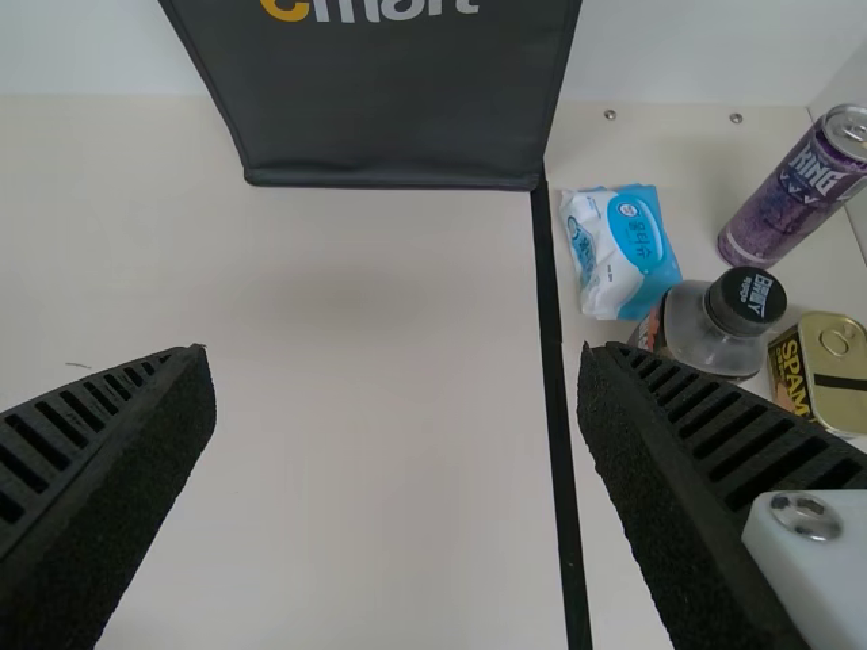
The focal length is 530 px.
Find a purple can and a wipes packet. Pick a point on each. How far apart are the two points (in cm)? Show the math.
Purple can: pixel (791, 197), depth ≈ 41.6 cm
Wipes packet: pixel (622, 249), depth ≈ 45.2 cm
Difference in the image plane ≈ 12.8 cm
Depth difference = 45.2 - 41.6 = 3.6 cm
Straight-line distance = sqrt(difference in the image plane^2 + depth difference^2) = sqrt(12.8^2 + 3.6^2) = 13.3 cm
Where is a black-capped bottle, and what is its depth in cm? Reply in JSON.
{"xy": [713, 332], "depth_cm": 33.5}
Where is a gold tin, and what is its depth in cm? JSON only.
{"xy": [820, 366], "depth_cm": 41.8}
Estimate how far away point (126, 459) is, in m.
0.08
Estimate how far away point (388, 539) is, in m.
0.40
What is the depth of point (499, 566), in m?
0.39
